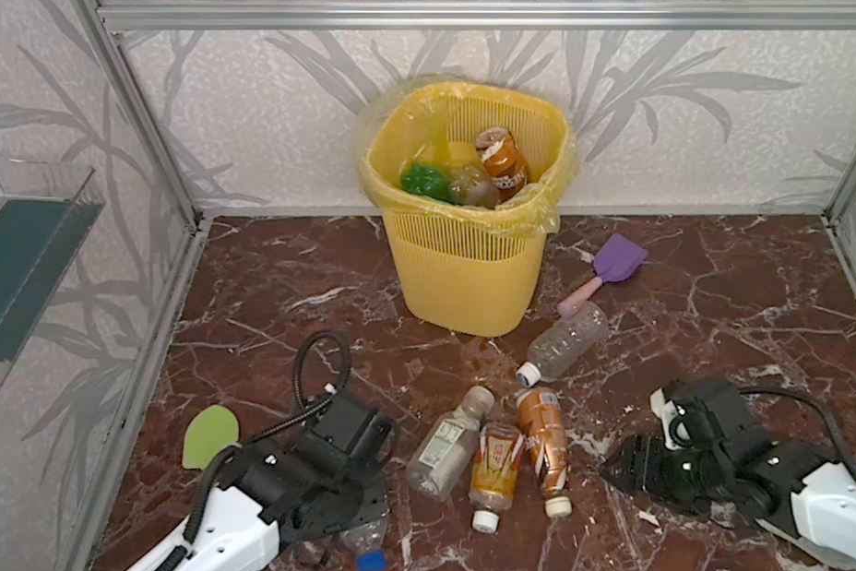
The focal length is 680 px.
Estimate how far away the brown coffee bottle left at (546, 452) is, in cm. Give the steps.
Real span ≈ 16.9 cm
Edges: (536, 387), (556, 518)
Apparent span = √((556 − 536)² + (518 − 387)²) = 133 px
Distance = focal length × real span ÷ apparent span = 680 × 16.9 ÷ 133 = 86.4 cm
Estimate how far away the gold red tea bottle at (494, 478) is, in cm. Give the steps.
Real span ≈ 14.5 cm
Edges: (484, 536), (503, 420)
Apparent span = √((503 − 484)² + (536 − 420)²) = 118 px
Distance = focal length × real span ÷ apparent span = 680 × 14.5 ÷ 118 = 83.6 cm
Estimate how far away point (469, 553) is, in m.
0.856
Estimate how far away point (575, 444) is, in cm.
95.3
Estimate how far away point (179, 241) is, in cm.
127.0
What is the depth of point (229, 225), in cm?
123.0
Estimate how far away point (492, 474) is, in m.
0.865
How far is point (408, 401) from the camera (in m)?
0.996
